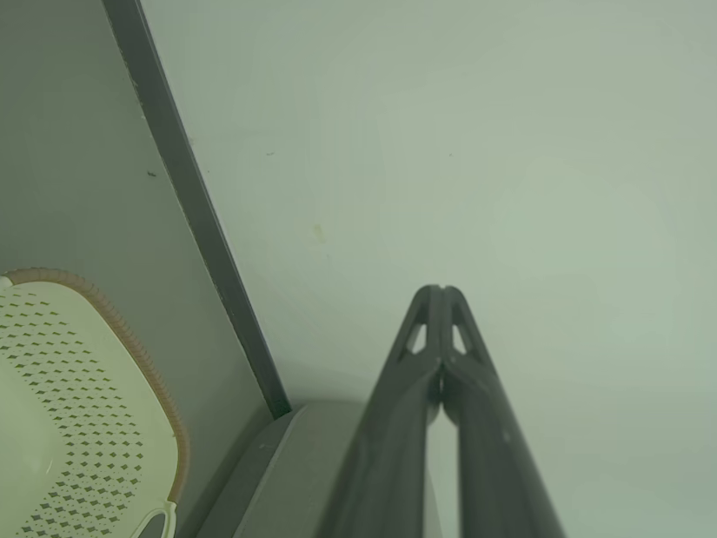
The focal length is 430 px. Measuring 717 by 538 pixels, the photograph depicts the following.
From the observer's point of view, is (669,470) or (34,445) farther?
(669,470)

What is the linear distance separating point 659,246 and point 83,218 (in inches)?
29.57

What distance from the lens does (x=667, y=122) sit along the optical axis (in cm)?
46.5

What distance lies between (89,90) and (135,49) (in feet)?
0.263

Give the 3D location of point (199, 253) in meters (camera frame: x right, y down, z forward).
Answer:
(-0.260, -0.025, 0.758)

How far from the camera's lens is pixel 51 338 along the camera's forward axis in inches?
16.26

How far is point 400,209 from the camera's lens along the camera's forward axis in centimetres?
61.3

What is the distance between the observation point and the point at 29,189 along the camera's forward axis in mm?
512

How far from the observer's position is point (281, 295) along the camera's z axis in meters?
0.732

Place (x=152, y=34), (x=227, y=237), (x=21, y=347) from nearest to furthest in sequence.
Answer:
(x=21, y=347) < (x=152, y=34) < (x=227, y=237)

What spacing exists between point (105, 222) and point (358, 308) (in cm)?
36.2

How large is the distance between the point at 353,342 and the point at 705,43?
2.104 ft

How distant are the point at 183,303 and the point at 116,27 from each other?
0.390m

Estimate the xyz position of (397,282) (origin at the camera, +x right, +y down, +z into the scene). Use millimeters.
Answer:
(62, 21, 665)

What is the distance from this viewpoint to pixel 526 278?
1.982 ft

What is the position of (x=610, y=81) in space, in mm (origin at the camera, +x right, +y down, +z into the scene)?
(300, -228, 468)

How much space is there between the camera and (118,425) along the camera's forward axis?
1.552ft

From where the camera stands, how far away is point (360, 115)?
571 millimetres

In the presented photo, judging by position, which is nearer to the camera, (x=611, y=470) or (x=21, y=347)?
(x=21, y=347)

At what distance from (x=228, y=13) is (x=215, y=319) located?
474 mm

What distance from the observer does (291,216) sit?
66.3 cm

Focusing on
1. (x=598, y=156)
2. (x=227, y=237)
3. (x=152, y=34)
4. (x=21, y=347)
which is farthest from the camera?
(x=227, y=237)
